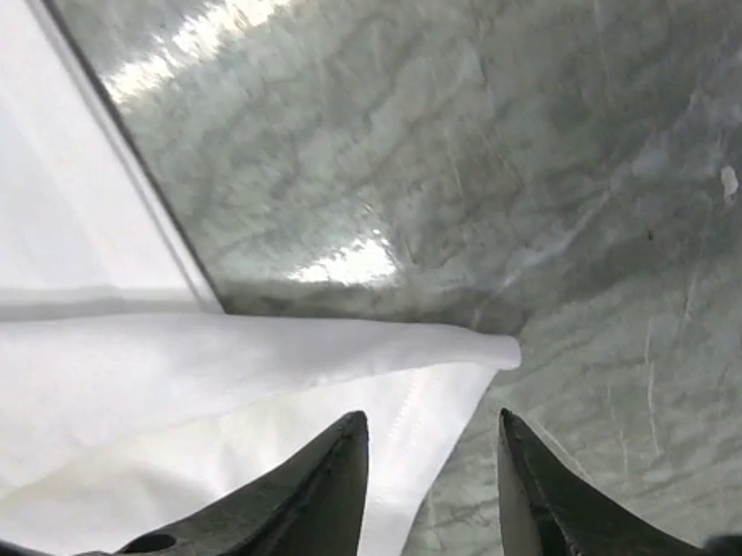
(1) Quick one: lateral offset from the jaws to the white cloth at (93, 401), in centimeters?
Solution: 11.0 cm left
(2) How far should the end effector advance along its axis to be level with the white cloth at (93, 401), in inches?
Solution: 1.4 in
